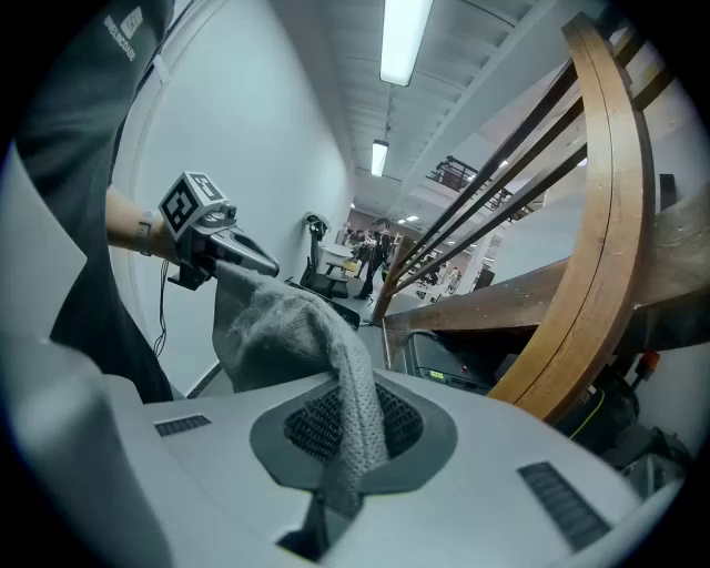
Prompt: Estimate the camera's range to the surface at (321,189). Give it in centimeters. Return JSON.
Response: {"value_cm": 197.3}

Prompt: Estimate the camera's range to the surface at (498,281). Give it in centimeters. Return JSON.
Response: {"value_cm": 202.9}

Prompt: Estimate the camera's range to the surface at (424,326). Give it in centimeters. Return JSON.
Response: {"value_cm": 117.2}

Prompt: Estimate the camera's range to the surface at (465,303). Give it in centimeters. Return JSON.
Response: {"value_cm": 79.5}

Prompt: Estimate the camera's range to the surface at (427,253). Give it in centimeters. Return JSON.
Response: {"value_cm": 134.4}

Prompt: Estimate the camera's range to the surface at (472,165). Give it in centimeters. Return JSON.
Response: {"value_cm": 309.4}

